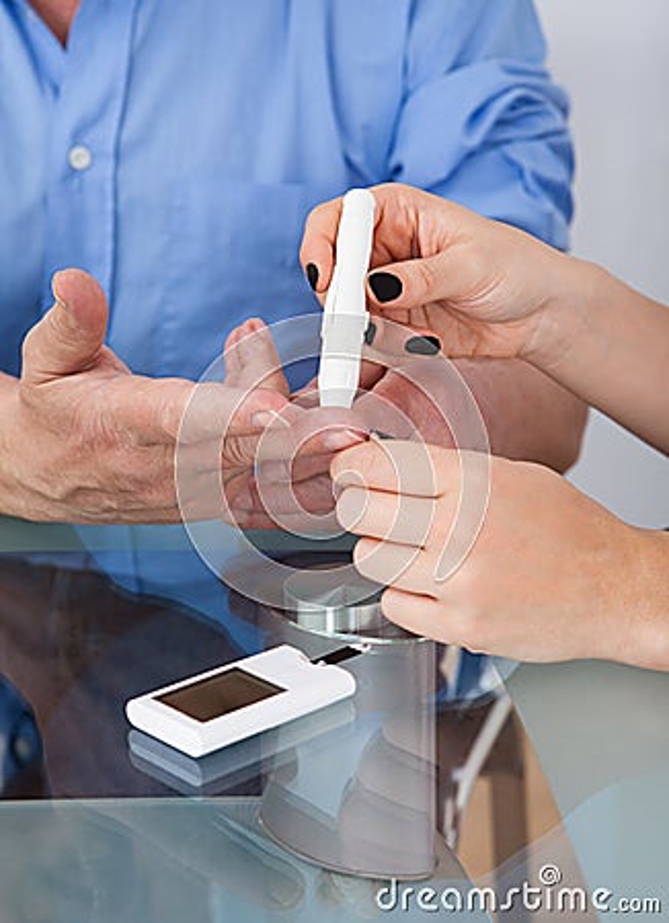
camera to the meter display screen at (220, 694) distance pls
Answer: 95.4 centimeters
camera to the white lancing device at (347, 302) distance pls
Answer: 102.2 centimeters
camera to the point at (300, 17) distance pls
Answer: 142.8 centimeters
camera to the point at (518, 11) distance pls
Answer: 146.1 centimeters
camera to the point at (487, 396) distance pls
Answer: 125.5 centimeters
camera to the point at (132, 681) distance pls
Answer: 98.2 centimeters
